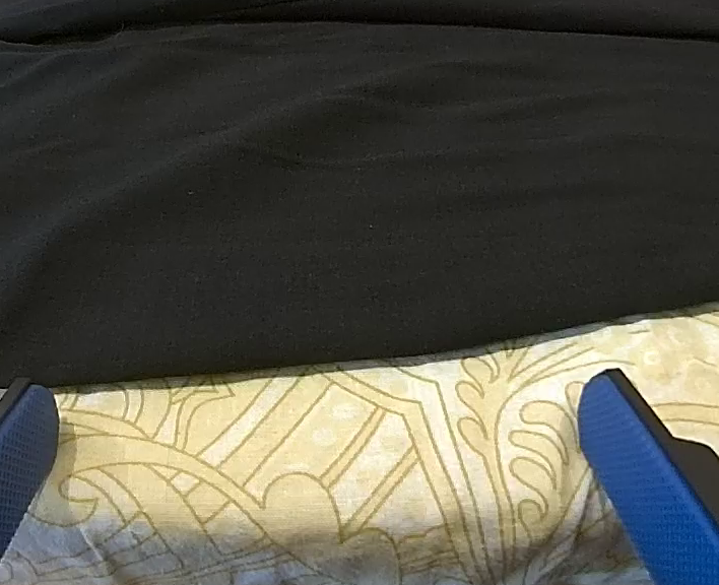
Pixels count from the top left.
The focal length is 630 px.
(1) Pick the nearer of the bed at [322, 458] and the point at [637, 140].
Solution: The bed at [322, 458].
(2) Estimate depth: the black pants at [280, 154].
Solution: 7.1 inches.
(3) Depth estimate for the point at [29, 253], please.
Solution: 5.5 inches.
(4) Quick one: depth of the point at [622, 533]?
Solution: 4.4 inches.
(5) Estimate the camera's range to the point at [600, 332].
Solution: 5.4 inches.
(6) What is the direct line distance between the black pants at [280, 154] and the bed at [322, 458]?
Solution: 3.9 inches.
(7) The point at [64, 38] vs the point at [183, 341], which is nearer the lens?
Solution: The point at [183, 341].
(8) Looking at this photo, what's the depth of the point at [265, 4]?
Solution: 10.3 inches.
